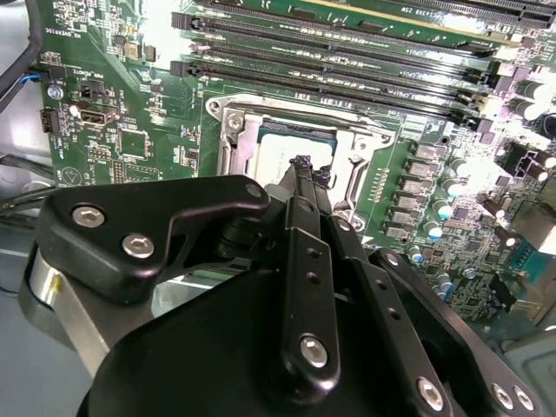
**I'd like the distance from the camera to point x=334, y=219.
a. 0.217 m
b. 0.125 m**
b

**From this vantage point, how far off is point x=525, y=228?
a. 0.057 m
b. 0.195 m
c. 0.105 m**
b

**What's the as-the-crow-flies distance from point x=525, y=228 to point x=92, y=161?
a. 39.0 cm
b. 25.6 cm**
b

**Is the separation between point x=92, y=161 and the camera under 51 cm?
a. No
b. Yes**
b

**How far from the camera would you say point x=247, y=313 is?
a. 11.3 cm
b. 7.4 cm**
b

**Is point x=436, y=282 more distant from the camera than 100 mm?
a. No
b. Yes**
b

